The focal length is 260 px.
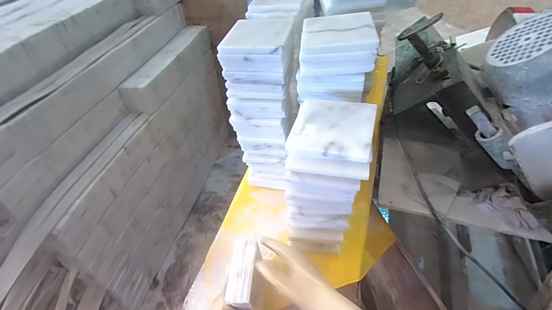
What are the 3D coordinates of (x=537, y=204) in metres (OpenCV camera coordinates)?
(0.485, 0.091, 0.486)

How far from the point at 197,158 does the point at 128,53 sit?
1.777ft

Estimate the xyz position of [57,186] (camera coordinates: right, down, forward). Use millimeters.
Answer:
(-632, 91, 757)

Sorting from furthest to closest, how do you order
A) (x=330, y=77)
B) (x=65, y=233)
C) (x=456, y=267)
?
1. (x=456, y=267)
2. (x=65, y=233)
3. (x=330, y=77)

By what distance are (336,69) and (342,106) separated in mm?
52

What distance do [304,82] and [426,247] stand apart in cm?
130.6

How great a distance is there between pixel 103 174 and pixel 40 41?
1.445 ft

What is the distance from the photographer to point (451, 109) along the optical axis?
0.49 metres

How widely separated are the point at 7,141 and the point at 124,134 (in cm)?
29.9

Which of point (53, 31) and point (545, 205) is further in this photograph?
point (53, 31)

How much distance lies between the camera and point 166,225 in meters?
1.12

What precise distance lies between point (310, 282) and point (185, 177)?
3.146 ft

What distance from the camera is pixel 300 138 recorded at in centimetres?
33.1

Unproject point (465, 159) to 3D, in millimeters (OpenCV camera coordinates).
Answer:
(503, 11, 696)

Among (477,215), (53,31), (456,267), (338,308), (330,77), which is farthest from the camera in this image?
(456,267)

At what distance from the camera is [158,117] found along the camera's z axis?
100.4 centimetres

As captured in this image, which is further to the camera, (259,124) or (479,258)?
(479,258)

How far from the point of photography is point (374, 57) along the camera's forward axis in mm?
342

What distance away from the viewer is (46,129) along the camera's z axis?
0.72 meters

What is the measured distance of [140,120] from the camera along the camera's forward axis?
37.76 inches

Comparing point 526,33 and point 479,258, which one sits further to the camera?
point 479,258

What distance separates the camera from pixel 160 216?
1073 mm

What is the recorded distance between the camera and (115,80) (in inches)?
36.04
